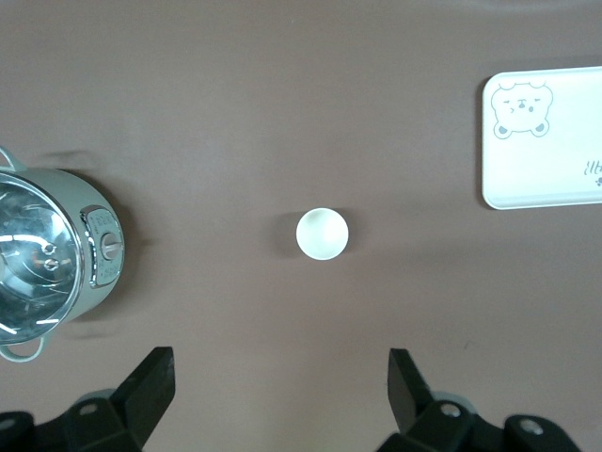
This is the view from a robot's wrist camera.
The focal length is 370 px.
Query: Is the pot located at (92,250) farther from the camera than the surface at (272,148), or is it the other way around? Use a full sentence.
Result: Between the pot located at (92,250) and the surface at (272,148), the greater distance from the camera belongs to the surface at (272,148).
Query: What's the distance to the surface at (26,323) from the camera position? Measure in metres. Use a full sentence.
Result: Along the camera's viewing axis, the surface at (26,323) is 0.528 meters out.
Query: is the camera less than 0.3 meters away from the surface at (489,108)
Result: No
